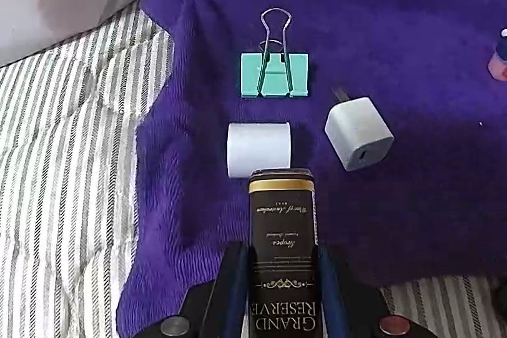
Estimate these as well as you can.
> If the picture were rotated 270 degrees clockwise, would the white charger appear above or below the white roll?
above
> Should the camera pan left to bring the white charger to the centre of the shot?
no
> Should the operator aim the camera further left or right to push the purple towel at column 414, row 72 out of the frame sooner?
left
